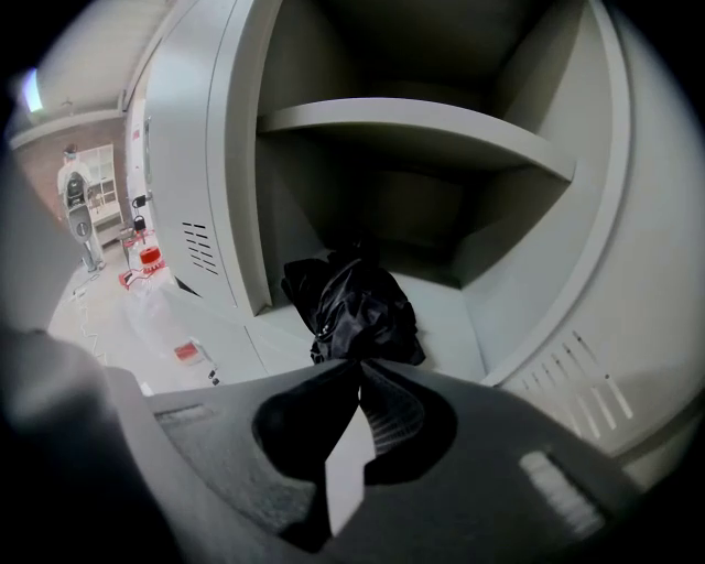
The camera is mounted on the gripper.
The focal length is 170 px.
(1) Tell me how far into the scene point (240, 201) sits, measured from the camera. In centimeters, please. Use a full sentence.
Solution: Point (240, 201) appears at a camera distance of 12 cm.
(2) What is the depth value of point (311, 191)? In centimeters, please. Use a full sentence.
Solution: Seen from the camera, point (311, 191) lies at a depth of 25 cm.
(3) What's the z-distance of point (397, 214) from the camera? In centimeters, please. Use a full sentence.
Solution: From the lens, point (397, 214) is about 44 cm away.
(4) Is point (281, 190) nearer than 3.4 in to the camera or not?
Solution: No.
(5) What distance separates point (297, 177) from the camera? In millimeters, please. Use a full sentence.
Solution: The depth of point (297, 177) is 211 mm.
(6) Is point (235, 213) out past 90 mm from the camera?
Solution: Yes.
